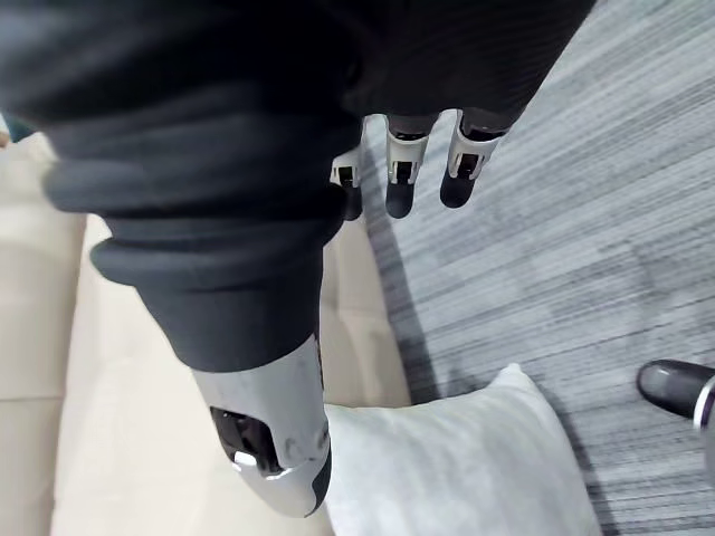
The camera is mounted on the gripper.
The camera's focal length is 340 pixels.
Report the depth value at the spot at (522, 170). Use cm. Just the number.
62.3

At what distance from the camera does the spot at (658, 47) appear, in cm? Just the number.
54.1

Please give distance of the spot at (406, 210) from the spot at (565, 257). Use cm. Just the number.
48.0

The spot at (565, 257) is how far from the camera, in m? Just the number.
0.550

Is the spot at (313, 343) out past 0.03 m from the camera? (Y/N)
Y

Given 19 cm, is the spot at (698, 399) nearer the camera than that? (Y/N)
N

